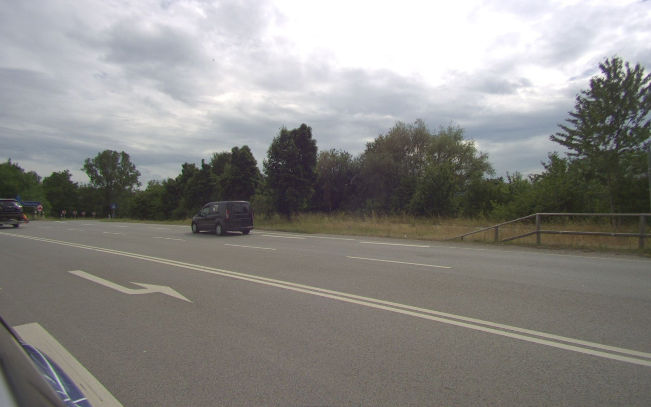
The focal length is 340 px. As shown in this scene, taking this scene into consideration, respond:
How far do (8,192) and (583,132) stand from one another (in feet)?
223

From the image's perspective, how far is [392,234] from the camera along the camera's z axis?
59.8 feet

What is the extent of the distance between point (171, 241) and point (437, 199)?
1971 cm

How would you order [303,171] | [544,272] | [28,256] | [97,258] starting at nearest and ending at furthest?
[544,272] → [97,258] → [28,256] → [303,171]

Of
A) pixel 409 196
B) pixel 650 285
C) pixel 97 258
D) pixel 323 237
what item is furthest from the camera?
pixel 409 196

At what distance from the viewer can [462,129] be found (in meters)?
35.0

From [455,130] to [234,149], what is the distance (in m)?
23.7

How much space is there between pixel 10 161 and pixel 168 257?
248 feet

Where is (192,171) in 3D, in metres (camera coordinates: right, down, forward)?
(-20.11, -4.81, 53.33)

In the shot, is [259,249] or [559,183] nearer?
[259,249]

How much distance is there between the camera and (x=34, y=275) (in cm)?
777

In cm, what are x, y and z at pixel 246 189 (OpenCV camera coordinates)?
(-785, -133, 3594)

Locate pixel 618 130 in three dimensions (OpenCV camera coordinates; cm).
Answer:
(1584, -372, 1798)

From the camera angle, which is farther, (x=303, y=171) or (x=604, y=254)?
(x=303, y=171)

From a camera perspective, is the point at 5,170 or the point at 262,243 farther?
the point at 5,170

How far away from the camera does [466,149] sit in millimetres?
32787

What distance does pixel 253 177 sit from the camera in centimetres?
3656

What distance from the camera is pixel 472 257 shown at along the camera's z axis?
9.46 m

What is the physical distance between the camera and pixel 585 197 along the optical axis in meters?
22.1

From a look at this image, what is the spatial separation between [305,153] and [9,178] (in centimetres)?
5011

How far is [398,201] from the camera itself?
3088 cm

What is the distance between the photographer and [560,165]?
19.7 meters

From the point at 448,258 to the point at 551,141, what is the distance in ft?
49.7
